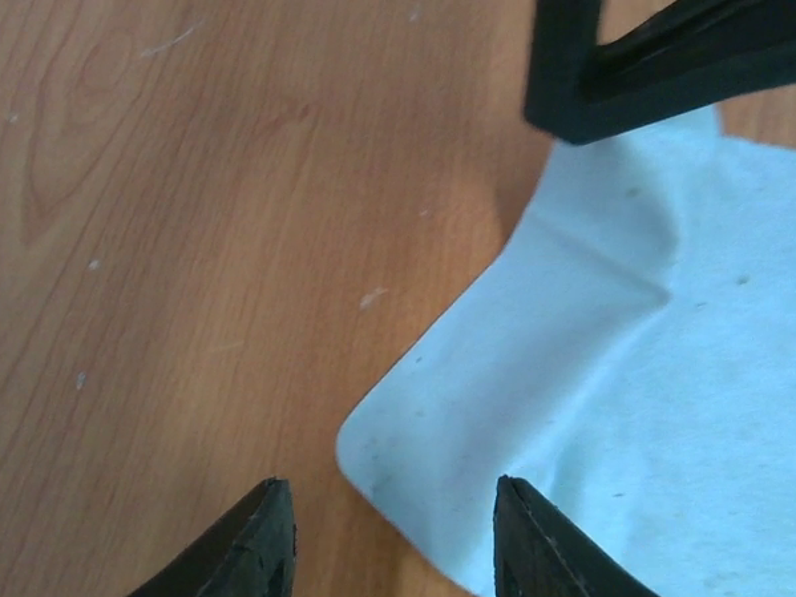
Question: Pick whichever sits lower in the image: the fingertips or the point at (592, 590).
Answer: The point at (592, 590) is lower in the image.

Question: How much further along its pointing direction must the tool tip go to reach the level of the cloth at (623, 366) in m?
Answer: Looking down the gripper's axis, the fingertips are behind the cloth by 0.046 metres.

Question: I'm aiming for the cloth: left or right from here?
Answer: Relative to the gripper, the cloth is on the right.

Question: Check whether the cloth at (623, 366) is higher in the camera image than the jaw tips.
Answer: Yes.

